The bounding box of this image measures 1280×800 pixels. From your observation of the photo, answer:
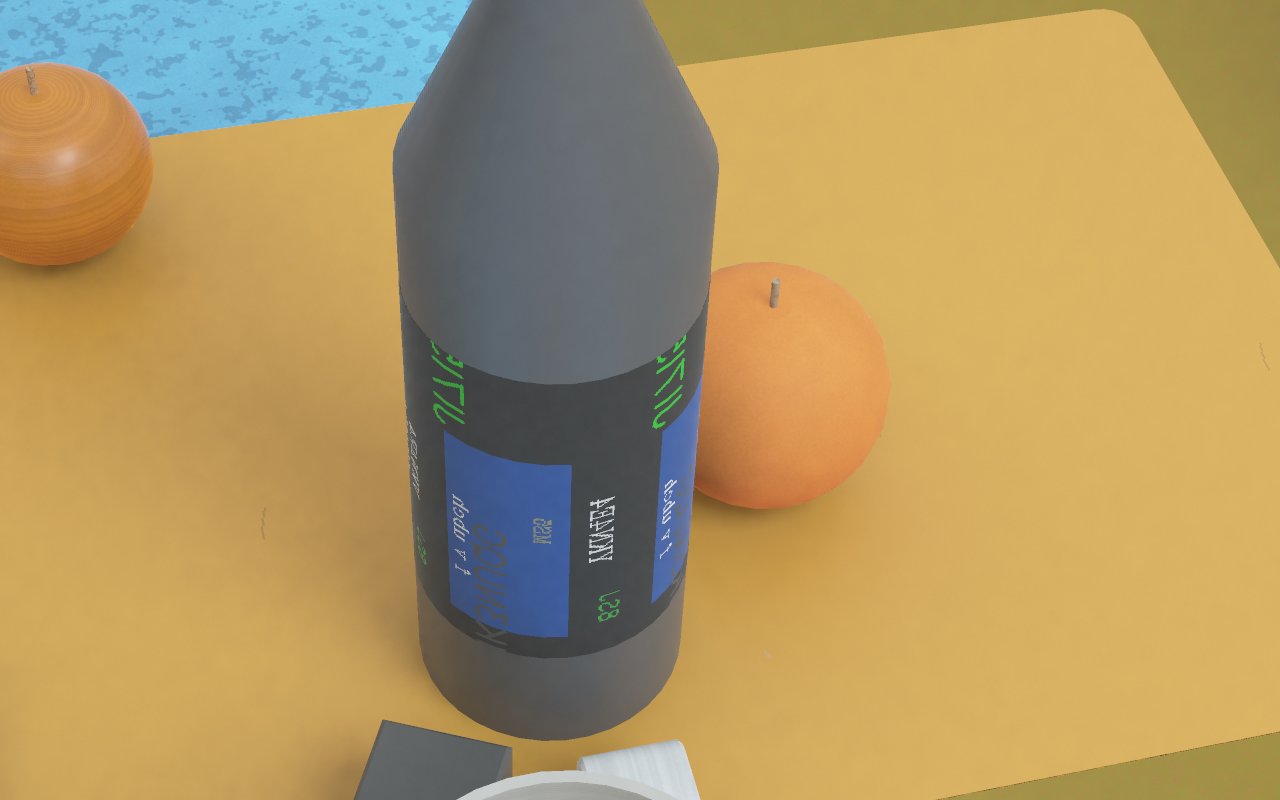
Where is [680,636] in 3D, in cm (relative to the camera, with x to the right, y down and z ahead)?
(1.2, 6.8, 69.3)

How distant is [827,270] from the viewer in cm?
79.9

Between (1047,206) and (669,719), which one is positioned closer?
(669,719)

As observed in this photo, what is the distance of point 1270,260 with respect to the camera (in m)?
0.81

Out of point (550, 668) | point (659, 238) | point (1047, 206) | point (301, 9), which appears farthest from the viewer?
point (301, 9)

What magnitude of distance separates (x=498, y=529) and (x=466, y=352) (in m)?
0.06

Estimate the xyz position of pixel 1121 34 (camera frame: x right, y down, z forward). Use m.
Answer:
(0.178, -0.135, 0.886)

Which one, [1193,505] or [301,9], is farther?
[301,9]

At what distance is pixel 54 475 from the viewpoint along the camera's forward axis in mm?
730

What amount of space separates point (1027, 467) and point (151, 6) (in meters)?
0.37

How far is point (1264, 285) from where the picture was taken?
0.80 meters

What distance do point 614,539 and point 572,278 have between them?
0.10 m

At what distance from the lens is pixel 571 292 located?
1.764 ft

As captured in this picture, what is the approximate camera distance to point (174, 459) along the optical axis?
736 mm

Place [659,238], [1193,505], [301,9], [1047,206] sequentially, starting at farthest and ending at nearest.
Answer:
[301,9]
[1047,206]
[1193,505]
[659,238]

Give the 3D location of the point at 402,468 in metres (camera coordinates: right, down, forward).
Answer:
(-0.073, 0.021, 0.736)

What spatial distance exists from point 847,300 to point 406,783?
0.20 metres

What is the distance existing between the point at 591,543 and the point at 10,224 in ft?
0.82

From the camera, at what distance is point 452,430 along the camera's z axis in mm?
586

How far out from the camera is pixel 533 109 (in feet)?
1.70

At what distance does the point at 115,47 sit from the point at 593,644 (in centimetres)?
34.1

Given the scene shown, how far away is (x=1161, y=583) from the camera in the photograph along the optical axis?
71.7 cm
